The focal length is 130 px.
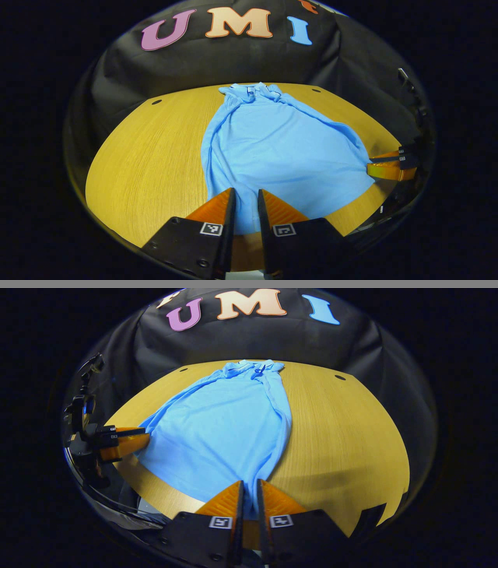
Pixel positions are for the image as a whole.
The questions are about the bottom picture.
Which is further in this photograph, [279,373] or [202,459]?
[279,373]

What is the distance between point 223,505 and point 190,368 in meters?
0.759

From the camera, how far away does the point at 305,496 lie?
12.8 centimetres

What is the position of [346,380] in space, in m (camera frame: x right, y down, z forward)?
(0.427, -0.251, 0.374)

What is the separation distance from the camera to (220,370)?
40.9 centimetres

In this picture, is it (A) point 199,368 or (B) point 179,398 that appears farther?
(A) point 199,368

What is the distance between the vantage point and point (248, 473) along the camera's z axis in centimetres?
15.9

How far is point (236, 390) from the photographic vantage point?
317 millimetres

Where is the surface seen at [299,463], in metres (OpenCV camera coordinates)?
(0.072, 0.053, 0.164)

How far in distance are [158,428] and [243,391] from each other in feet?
0.776

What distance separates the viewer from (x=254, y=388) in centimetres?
32.2

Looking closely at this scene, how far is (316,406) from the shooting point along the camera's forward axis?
25.2 cm

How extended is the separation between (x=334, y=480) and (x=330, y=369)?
63.9cm

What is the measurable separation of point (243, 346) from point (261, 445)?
0.628 metres

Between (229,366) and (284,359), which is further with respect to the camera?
(284,359)

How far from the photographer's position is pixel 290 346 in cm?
46.7

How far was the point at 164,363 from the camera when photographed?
0.568 m
